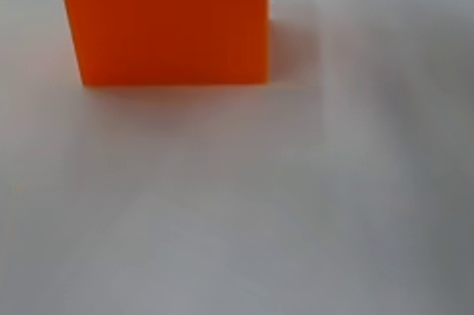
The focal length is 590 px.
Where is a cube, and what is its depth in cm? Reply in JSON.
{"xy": [163, 8], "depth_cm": 15.4}
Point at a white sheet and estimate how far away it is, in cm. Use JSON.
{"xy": [222, 255], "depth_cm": 11.2}
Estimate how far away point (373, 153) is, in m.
0.138
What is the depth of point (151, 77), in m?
0.167
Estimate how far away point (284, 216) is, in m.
0.121
